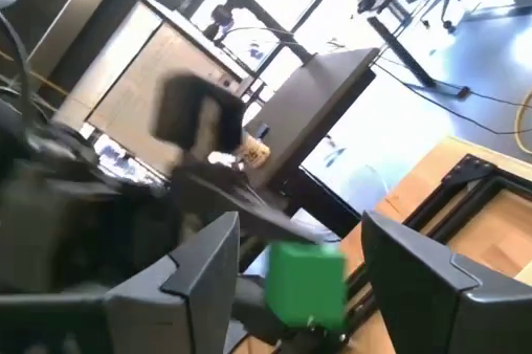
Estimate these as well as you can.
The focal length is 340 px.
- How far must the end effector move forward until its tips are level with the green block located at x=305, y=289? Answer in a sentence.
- The gripper's remaining advance to be level with the green block located at x=305, y=289 is 0.024 m.
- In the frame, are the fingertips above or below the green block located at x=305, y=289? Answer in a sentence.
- In the frame, the fingertips are above the green block located at x=305, y=289.
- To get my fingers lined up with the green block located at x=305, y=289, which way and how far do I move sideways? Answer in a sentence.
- Centering the tool tip on the green block located at x=305, y=289 calls for a sideways translation of 0.005 m to the right.
